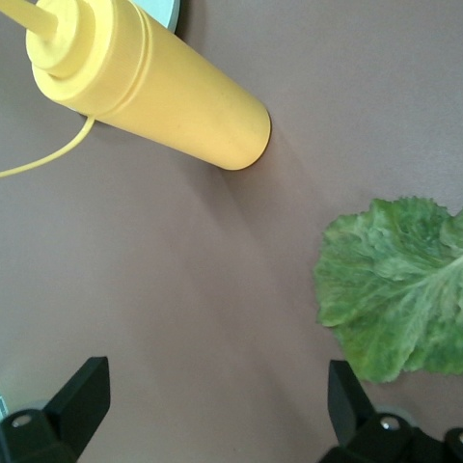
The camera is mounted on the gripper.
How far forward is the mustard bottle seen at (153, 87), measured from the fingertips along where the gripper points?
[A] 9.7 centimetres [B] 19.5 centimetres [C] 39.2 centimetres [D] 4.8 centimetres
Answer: D
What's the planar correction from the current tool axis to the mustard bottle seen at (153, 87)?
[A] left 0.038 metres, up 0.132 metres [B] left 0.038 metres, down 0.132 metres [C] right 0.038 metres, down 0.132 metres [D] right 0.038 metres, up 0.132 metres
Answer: A
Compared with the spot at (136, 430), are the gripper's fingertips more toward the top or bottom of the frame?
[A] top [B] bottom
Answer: A
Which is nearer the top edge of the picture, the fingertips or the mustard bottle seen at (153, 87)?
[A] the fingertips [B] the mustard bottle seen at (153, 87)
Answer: B
